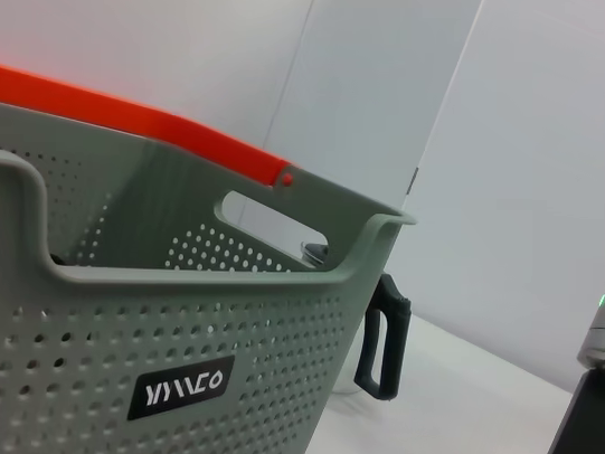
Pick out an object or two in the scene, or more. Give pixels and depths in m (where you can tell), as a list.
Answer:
- bin [129,342]: 0.267 m
- black handle [384,334]

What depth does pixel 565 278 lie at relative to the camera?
92.1 centimetres

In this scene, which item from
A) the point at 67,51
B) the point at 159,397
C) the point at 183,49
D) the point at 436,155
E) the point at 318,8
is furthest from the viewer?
the point at 436,155

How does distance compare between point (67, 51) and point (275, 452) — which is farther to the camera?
point (67, 51)

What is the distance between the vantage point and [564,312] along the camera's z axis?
920 mm

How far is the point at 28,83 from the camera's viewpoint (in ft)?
1.52

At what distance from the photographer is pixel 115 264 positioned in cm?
54.9

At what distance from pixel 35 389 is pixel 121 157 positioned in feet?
1.03

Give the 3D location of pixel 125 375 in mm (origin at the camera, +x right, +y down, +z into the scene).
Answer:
(-71, 59, 273)

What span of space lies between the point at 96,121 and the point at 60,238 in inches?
3.63

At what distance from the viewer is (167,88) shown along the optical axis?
1.878ft

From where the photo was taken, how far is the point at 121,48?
52.4 centimetres

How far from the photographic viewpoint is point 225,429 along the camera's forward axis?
34.2 cm

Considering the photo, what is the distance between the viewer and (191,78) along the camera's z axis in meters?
0.59

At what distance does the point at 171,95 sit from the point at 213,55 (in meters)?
0.05

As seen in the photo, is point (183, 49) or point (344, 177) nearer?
point (183, 49)

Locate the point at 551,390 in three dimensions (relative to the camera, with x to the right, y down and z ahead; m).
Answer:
(0.321, 0.211, 0.875)

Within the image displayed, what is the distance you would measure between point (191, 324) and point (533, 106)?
2.575 feet
